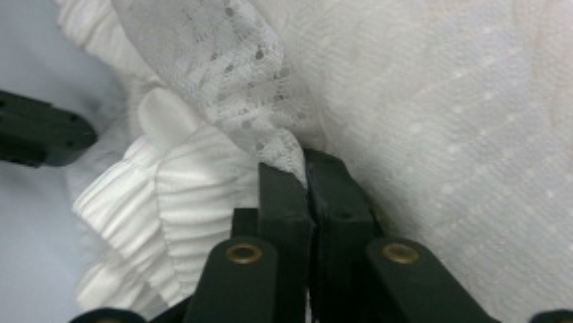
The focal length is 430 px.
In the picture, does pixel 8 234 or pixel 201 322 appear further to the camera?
pixel 8 234

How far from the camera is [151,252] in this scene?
16.4cm

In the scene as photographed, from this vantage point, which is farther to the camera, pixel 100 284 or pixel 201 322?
pixel 100 284

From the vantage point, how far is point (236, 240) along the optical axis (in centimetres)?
7.6

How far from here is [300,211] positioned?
0.085 m

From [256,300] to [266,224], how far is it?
0.022m

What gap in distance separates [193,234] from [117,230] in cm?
4.4

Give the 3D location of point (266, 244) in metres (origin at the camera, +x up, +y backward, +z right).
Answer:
(-0.014, -0.075, -0.004)

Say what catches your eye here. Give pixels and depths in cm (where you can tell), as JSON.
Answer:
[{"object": "bag", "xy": [238, 50]}, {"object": "pleats", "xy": [169, 211], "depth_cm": 13.9}]

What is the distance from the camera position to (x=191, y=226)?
0.447 ft

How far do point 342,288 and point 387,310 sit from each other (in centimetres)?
1.7

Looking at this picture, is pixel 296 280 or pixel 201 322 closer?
pixel 201 322

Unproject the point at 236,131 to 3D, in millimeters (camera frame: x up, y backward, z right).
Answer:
(8, -120, -14)

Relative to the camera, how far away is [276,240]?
3.23 inches

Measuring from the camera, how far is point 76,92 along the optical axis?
0.681 feet

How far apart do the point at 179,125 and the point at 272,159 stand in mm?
64

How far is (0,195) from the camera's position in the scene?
0.192 meters

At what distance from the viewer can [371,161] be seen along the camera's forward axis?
105mm
